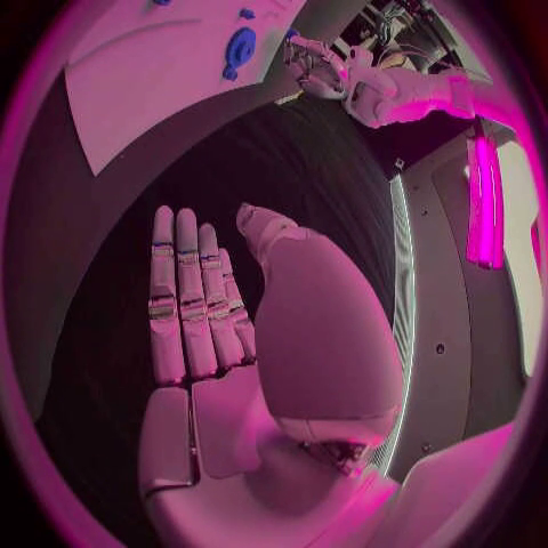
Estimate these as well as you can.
Looking through the camera, pixel (238, 112) is about 31.0cm away.
Out of pixel (230, 106) and pixel (177, 144), closest to the camera is pixel (177, 144).
The distance between the lens and pixel (223, 117) is 27.5cm.
Pixel (203, 121) sits 23.0cm from the camera.
Pixel (214, 123) has a depth from the camera of 26.5cm.
The depth of pixel (186, 114) is 17.9cm.
